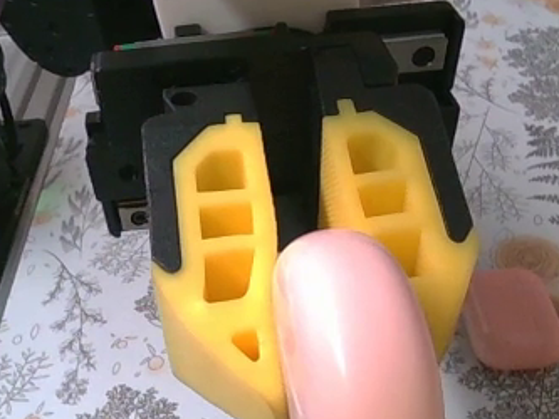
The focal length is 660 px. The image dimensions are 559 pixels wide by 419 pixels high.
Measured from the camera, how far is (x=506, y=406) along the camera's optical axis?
1.064 ft

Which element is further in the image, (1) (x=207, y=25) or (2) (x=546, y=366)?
(2) (x=546, y=366)

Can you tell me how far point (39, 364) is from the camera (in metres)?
0.364

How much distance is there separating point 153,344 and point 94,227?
0.390 feet

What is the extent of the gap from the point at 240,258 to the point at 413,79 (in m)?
0.080

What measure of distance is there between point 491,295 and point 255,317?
10.19 inches

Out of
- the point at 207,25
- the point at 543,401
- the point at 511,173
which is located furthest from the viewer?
the point at 511,173

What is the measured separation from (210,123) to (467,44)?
0.492 meters

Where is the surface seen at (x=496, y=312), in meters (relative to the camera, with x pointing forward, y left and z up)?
(0.345, -0.111, -0.053)

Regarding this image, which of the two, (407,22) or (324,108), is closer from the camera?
(324,108)

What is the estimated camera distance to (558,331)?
0.335m

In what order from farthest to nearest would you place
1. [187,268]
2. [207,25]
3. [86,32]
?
[86,32]
[207,25]
[187,268]

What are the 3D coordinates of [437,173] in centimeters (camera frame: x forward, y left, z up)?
(13.9, -3.2, 0.7)

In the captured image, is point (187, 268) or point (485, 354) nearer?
point (187, 268)

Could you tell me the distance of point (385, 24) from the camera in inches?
6.81

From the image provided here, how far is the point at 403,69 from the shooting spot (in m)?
0.177

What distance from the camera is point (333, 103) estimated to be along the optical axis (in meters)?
0.147

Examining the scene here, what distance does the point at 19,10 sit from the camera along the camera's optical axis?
0.251 m

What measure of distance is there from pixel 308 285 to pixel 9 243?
390mm

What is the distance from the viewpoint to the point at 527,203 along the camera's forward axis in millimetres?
431

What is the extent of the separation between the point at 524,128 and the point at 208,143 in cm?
40.0

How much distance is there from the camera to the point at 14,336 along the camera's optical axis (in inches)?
15.05

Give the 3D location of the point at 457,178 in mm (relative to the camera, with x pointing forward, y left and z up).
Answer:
(139, -36, 6)
